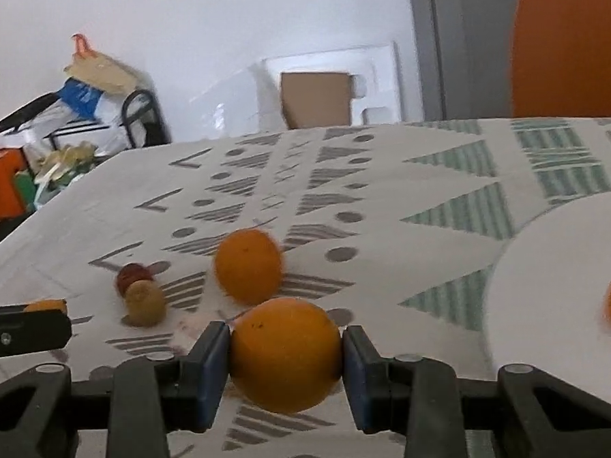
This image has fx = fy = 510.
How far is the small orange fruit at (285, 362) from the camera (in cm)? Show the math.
Real span ~ 3.0 cm
Opposite edges: (285, 298), (285, 414)
Span in pixels = 414 - 298 = 116 px
Distance from the camera = focal length * real span / span in pixels = 510 * 3.0 / 116 = 13.2 cm
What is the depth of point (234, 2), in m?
1.662
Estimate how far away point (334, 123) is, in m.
1.719
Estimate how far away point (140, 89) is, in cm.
184.4
